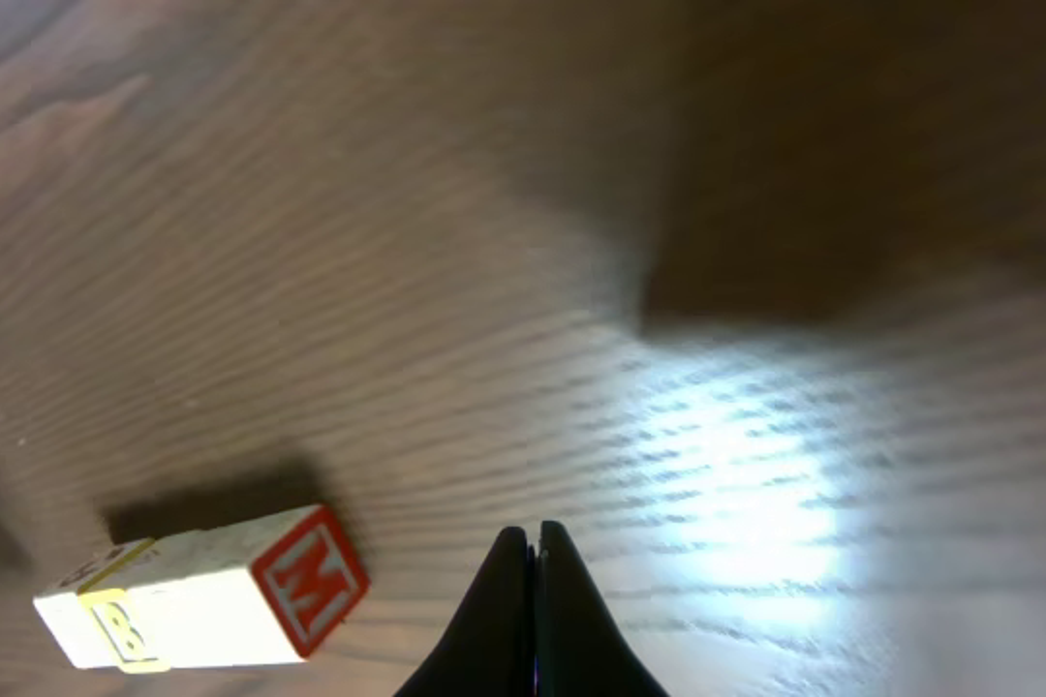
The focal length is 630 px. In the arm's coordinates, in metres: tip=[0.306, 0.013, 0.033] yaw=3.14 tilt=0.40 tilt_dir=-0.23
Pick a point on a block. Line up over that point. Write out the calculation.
Block: pixel (59, 608)
Where the gripper would land: (603, 444)
Gap right in the picture ≈ -0.175 m
Gap up in the picture ≈ -0.086 m
Picture right, in the arm's axes = (cos(yaw), sin(yaw)) = (cos(3.14), sin(3.14)) = (-1.000, 0.002)
Picture up, in the arm's axes = (-sin(yaw), cos(yaw)) = (-0.002, -1.000)
Move = gap right · picture right + gap up · picture up = -0.175 · (-1.000, 0.002) + (-0.086) · (-0.002, -1.000) = (0.175, 0.086) m
Goal = tip + move = (0.306, 0.013) + (0.175, 0.086) = (0.481, 0.099) m
Length of the move = √(0.175² + 0.086²) = 0.195 m
Lined up to begin with (within 0.02 m)? 0.195 ≥ 0.02, so no
